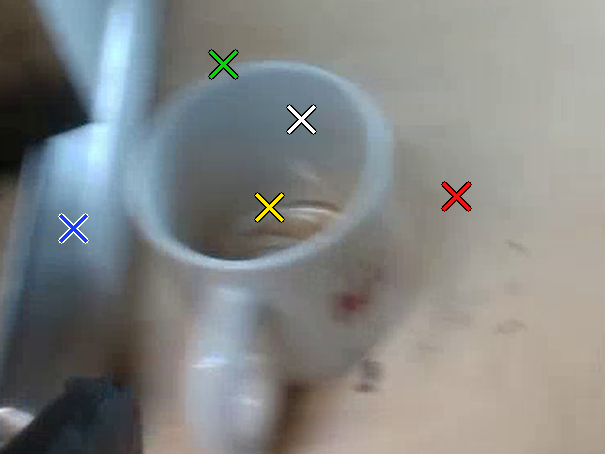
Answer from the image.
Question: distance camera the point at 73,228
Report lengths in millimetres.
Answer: 372

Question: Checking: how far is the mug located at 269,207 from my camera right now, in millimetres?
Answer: 413

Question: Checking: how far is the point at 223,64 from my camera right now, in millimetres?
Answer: 482

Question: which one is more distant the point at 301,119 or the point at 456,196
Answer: point at 456,196

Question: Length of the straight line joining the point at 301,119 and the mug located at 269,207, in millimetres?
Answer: 60

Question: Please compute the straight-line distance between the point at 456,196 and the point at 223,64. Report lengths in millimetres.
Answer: 137

